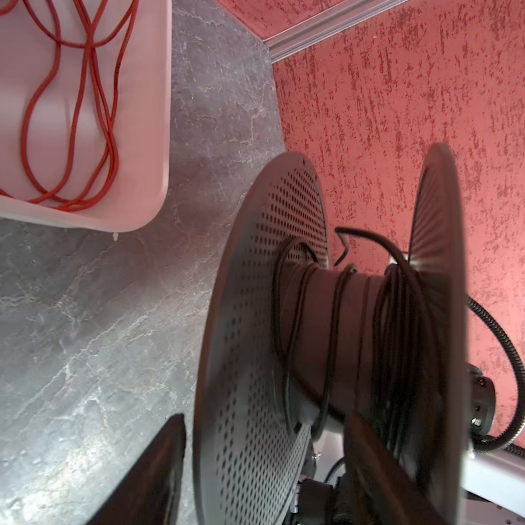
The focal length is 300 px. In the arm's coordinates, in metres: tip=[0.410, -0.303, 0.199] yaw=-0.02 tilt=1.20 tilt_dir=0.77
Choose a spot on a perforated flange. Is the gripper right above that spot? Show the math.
Perforated flange: pixel (246, 453)
Where the gripper would land: (226, 426)
Offset right in the picture ≈ 0.020 m
Offset up in the picture ≈ -0.015 m
Picture right, in the arm's axes = (cos(yaw), sin(yaw)) = (cos(-0.02), sin(-0.02)) = (1.000, -0.020)
Picture up, in the arm's axes = (-sin(yaw), cos(yaw)) = (0.020, 1.000)
Move = offset right * picture right + offset up * picture up = 0.020 * (1.000, -0.020) + (-0.015) * (0.020, 1.000) = (0.020, -0.015) m
Target = tip + move = (0.410, -0.303) + (0.020, -0.015) = (0.430, -0.318) m
Length of the move = sqrt(0.020^2 + (-0.015)^2) = 0.025 m
Lined up (within 0.02 m)? 0.025 >= 0.02, so no
